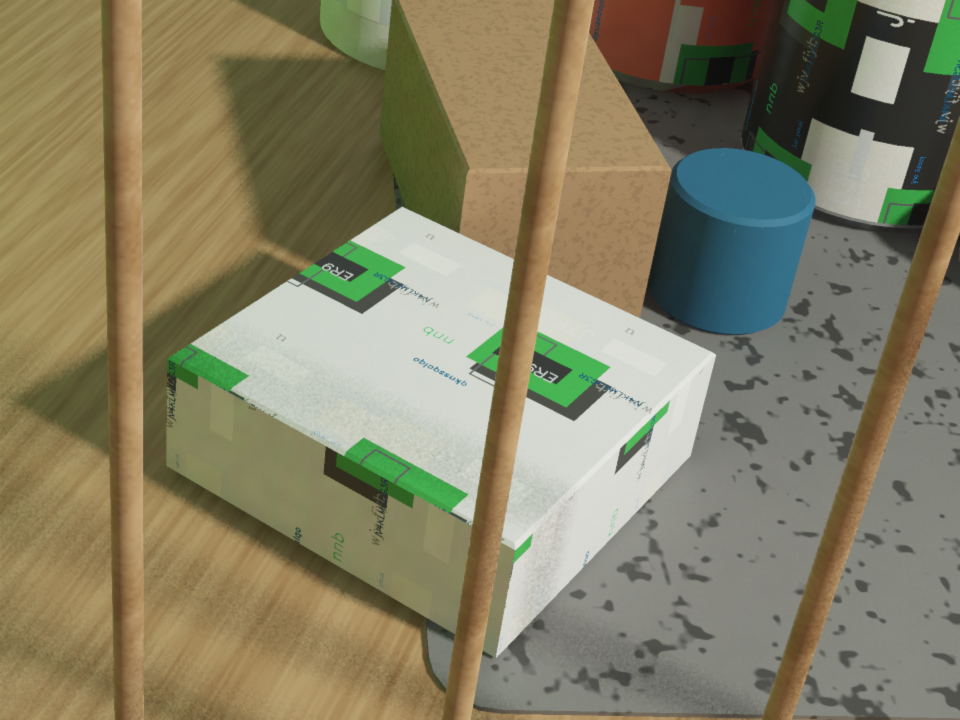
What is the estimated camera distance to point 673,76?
51.4cm

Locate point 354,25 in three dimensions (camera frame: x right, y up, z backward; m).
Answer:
(-0.038, 0.102, -0.511)

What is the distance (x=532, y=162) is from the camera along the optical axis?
0.617 ft

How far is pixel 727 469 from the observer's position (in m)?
0.378

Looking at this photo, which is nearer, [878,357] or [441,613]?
[441,613]

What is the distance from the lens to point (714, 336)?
0.419m

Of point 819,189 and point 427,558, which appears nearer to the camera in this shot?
point 427,558

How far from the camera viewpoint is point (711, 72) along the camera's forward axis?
1.688 feet

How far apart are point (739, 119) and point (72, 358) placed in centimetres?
23.0

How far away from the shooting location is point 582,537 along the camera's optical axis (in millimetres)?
336

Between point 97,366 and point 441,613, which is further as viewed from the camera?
point 97,366

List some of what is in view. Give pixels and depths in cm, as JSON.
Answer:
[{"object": "cylinder", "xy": [730, 240], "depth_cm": 40.3}]

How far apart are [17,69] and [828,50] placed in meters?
0.232

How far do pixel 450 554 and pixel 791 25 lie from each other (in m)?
0.209

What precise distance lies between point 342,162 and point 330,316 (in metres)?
0.122

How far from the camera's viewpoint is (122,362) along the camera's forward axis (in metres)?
0.202

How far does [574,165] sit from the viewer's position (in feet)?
1.279

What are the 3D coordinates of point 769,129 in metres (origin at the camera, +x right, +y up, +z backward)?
(0.082, 0.065, -0.472)
